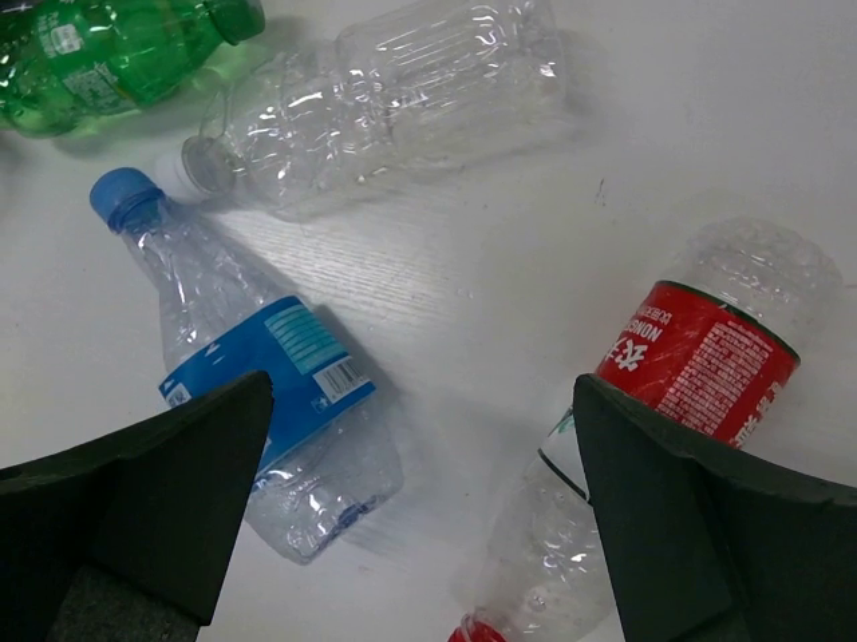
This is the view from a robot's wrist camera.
Prompt: Please say whether the green bottle lies to the right of the robot's hand. Return a boolean.
Response: false

Prompt: Robot, how far forward along the gripper's axis is the green bottle from your fingertips? A rough figure will do.
Response: Still 174 millimeters.

